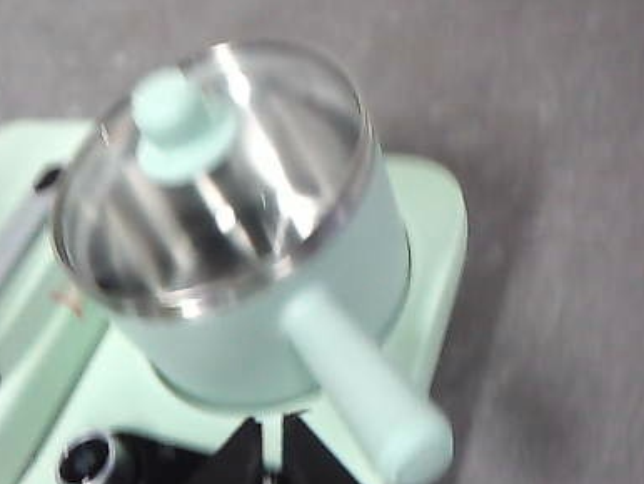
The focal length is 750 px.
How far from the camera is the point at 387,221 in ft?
1.140

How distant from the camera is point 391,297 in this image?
0.360 metres

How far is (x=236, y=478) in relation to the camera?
0.097 metres

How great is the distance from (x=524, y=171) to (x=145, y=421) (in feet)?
0.894

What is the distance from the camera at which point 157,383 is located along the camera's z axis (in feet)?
1.277

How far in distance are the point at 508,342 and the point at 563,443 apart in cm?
6.1

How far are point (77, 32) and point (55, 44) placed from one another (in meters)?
0.026

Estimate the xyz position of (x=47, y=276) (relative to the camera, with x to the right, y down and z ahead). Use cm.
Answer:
(-15.1, 1.9, 40.6)

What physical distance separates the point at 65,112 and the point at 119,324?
1.379ft

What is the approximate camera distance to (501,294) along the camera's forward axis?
425mm

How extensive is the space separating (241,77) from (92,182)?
9.1cm

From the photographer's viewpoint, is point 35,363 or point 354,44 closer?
point 35,363

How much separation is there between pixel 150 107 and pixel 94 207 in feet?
0.273

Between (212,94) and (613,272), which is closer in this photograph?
(212,94)

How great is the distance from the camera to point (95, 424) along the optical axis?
0.384 meters

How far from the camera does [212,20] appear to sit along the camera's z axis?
70.8 cm

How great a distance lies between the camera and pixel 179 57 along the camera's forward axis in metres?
0.687

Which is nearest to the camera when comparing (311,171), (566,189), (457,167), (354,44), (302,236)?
(302,236)

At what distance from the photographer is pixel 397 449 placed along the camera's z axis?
0.853 feet

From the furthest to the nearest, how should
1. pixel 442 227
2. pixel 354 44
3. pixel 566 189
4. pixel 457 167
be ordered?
1. pixel 354 44
2. pixel 457 167
3. pixel 566 189
4. pixel 442 227

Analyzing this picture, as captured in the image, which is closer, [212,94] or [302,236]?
[302,236]

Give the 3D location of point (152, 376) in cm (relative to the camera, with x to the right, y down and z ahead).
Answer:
(-9.0, 7.1, 39.2)

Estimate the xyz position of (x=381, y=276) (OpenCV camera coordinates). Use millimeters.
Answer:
(27, 16, 344)
